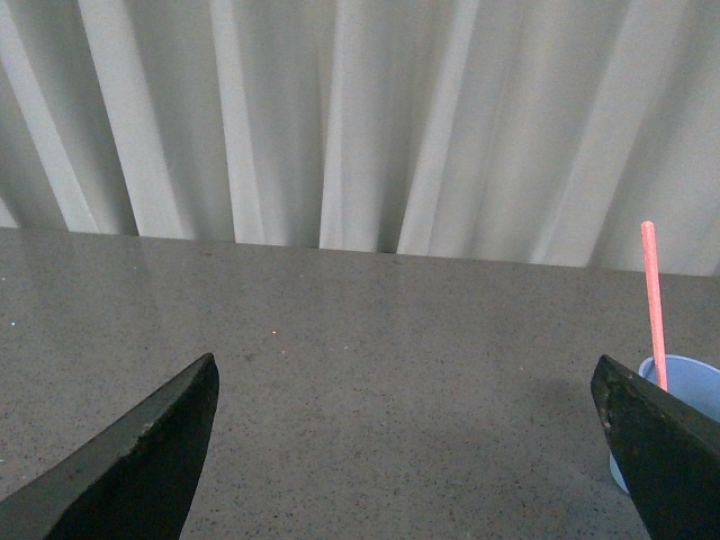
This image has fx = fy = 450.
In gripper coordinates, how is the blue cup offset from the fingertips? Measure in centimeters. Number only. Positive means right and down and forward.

(+25.2, +17.6, +18.2)

